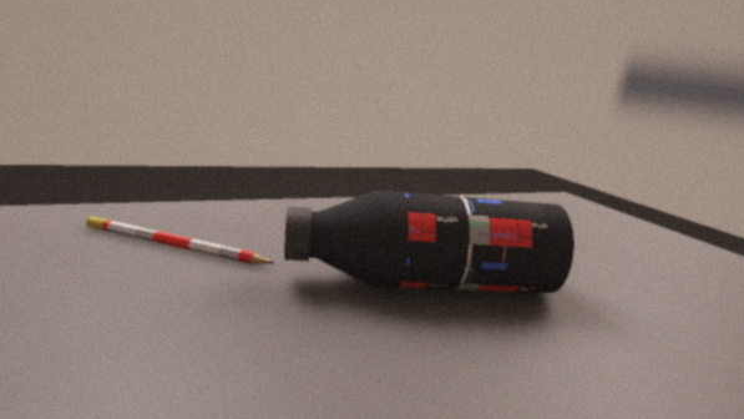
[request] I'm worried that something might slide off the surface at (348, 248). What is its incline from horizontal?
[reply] 89°.
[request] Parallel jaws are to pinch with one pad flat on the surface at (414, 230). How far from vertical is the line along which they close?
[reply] 59°.
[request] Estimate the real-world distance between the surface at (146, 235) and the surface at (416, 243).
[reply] 173 millimeters.
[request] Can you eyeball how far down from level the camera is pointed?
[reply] 16°.
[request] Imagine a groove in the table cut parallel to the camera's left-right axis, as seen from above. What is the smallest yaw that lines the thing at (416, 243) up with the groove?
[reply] 5°.
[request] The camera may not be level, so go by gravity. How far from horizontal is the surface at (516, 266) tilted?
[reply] 86°.
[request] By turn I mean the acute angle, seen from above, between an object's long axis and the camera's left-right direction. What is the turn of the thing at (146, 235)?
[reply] 19°.
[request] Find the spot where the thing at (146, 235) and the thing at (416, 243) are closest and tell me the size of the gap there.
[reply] 13 millimeters.
